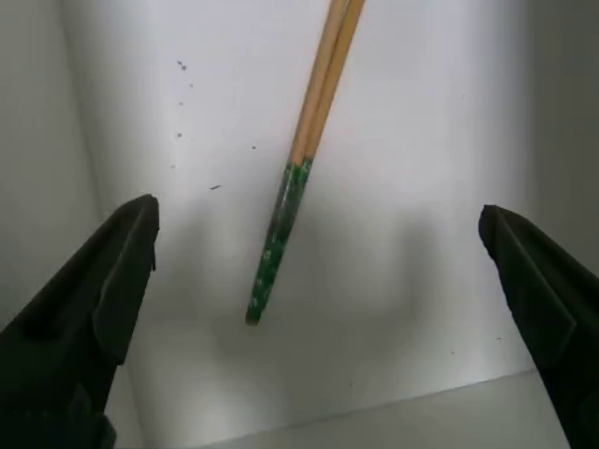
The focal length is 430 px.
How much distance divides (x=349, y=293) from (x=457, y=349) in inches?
2.73

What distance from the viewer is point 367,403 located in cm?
22.5

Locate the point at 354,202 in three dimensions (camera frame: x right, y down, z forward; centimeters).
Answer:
(2.7, -1.1, 21.2)

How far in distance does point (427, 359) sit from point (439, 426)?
0.032 metres

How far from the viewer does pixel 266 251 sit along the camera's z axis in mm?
203

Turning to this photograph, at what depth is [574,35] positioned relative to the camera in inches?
8.90

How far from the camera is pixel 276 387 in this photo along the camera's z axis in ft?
0.702

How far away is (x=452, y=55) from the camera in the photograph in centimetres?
21.5

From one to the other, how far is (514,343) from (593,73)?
0.151 meters

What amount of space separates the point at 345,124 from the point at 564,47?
0.415 ft

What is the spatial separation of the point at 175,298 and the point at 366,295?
0.094 metres

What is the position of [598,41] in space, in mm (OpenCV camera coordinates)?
(159, -97, 229)

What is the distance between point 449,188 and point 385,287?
6.1cm

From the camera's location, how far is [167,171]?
195 millimetres

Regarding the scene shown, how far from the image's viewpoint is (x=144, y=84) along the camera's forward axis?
18.9 centimetres

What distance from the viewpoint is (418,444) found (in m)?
0.199

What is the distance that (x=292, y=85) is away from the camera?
0.659ft

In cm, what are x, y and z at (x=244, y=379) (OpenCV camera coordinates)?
(-2.7, 7.6, 21.1)
